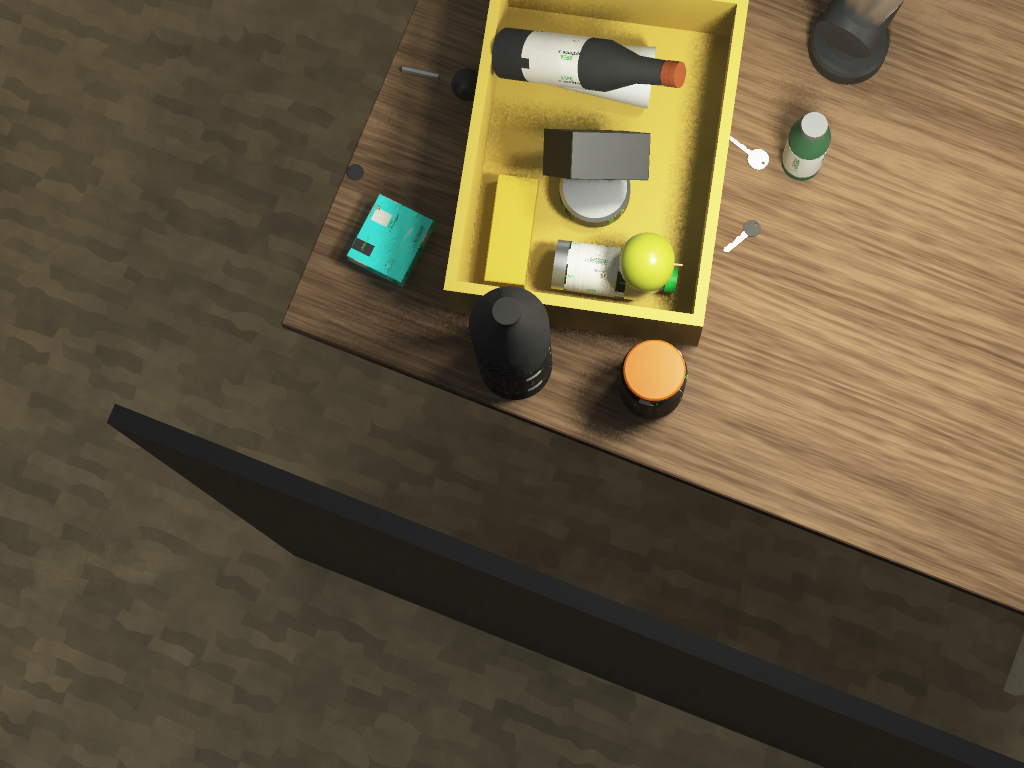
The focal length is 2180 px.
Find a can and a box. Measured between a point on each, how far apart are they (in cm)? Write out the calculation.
Can: at (594, 200), depth ≈ 259.8 cm
Box: at (596, 154), depth ≈ 249.7 cm
Gap across the image ≈ 4.4 cm
Depth gap = 259.8 - 249.7 = 10.1 cm
Distance = √(gap across the image² + depth gap²) = √(4.4² + 10.1²) = 11.0 cm
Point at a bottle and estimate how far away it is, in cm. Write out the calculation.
Position in the image: (596, 271)
Opposite edges: (611, 296), (618, 248)
Size in pixels = √((618 - 611)² + (296 - 248)²) = 49 px
Real size ≈ 5.6 cm
Depth = focal length × real size / size in pixels = 2180 × 5.6 / 49 = 249.1 cm
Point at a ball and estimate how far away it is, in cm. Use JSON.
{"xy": [465, 84], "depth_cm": 262.7}
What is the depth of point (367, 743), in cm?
337.6
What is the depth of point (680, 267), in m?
2.617
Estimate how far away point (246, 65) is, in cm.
357.0
